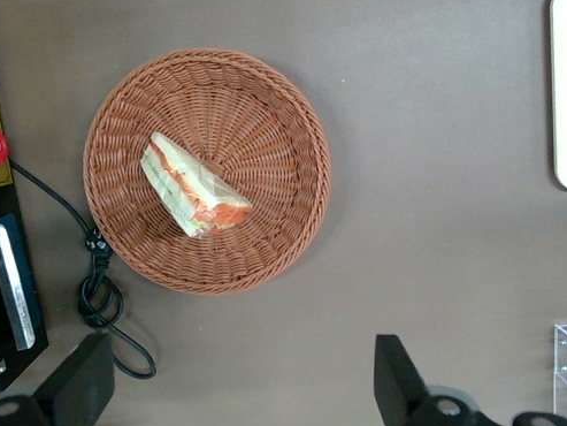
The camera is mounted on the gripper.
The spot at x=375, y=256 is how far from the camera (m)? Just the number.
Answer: 0.609
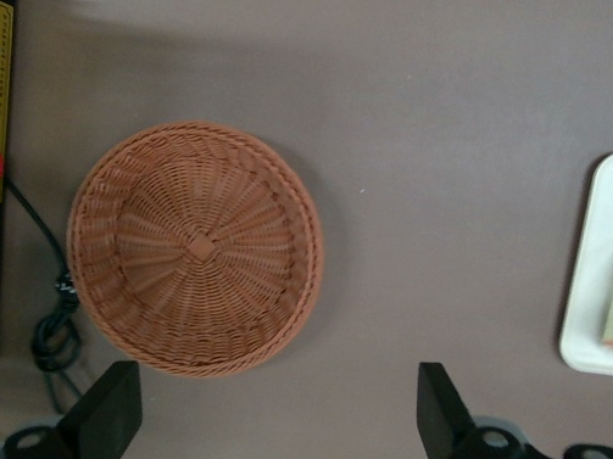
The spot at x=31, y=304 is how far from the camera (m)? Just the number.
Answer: 0.618
